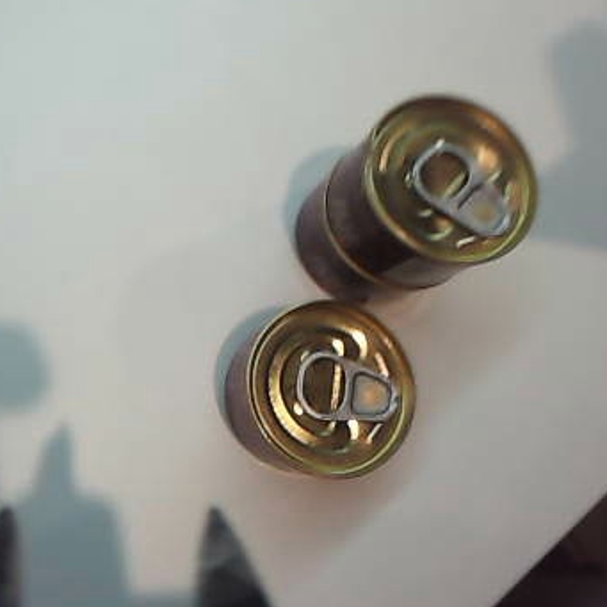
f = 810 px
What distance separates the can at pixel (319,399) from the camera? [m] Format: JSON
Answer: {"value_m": 0.250}
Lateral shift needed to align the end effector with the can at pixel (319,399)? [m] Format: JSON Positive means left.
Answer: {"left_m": -0.048}
